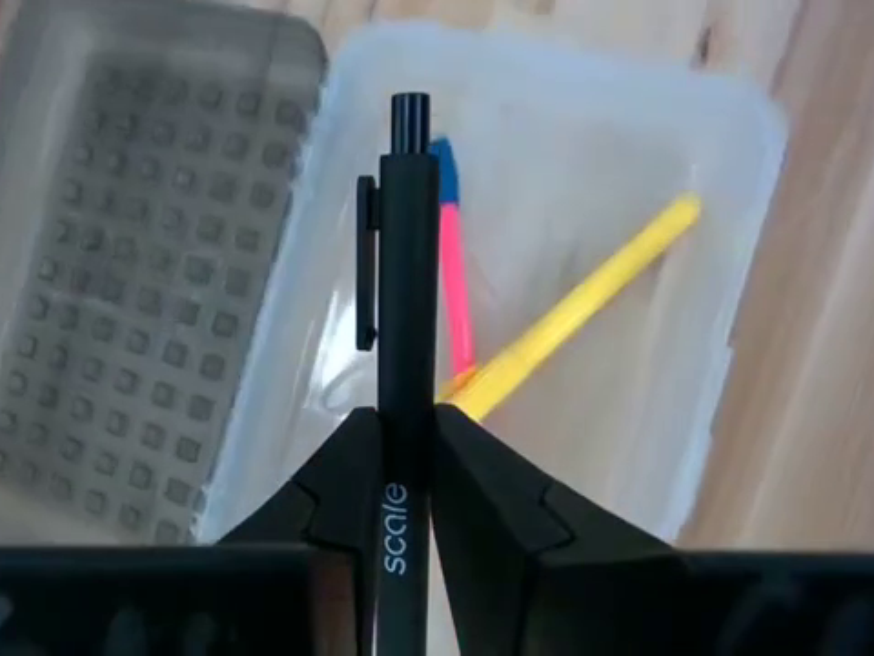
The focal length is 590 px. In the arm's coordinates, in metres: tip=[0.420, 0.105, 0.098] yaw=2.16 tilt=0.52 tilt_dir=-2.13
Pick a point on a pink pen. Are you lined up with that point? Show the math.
Pink pen: pixel (456, 274)
Spot straight below the gripper: (410, 436)
Error right in the image ≈ 0.004 m
Error up in the image ≈ 0.050 m
Image right, in the arm's axes = (cos(yaw), sin(yaw)) = (cos(2.16), sin(2.16)) = (-0.556, 0.831)
Image up, in the arm's axes = (-sin(yaw), cos(yaw)) = (-0.831, -0.556)
Move = error right × image right + error up × image up = 0.004 × (-0.556, 0.831) + 0.050 × (-0.831, -0.556) = (-0.044, -0.024) m
Target = tip + move = (0.420, 0.105) + (-0.044, -0.024) = (0.376, 0.081) m
Length of the move = √((-0.044)² + (-0.024)²) = 0.050 m
Lined up (within 0.02 m)? 0.050 ≥ 0.02, so no
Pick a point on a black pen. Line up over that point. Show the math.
Black pen: pixel (403, 274)
Spot straight below the gripper: (410, 436)
Error right in the image ≈ 0.003 m
Error up in the image ≈ 0.027 m
Image right, in the arm's axes = (cos(yaw), sin(yaw)) = (cos(2.16), sin(2.16)) = (-0.556, 0.831)
Image up, in the arm's axes = (-sin(yaw), cos(yaw)) = (-0.831, -0.556)
Move = error right × image right + error up × image up = 0.003 × (-0.556, 0.831) + 0.027 × (-0.831, -0.556) = (-0.024, -0.013) m
Target = tip + move = (0.420, 0.105) + (-0.024, -0.013) = (0.396, 0.092) m
Length of the move = √((-0.024)² + (-0.013)²) = 0.027 m
Lined up to begin with (within 0.02 m)? 0.027 ≥ 0.02, so no
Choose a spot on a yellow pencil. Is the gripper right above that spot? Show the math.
Yellow pencil: pixel (590, 299)
Spot straight below the gripper: (410, 436)
Error right in the image ≈ 0.046 m
Error up in the image ≈ 0.039 m
Image right, in the arm's axes = (cos(yaw), sin(yaw)) = (cos(2.16), sin(2.16)) = (-0.556, 0.831)
Image up, in the arm's axes = (-sin(yaw), cos(yaw)) = (-0.831, -0.556)
Move = error right × image right + error up × image up = 0.046 × (-0.556, 0.831) + 0.039 × (-0.831, -0.556) = (-0.058, 0.017) m
Target = tip + move = (0.420, 0.105) + (-0.058, 0.017) = (0.362, 0.122) m
Length of the move = √((-0.058)² + 0.017²) = 0.060 m
Lined up (within 0.02 m)? 0.060 ≥ 0.02, so no
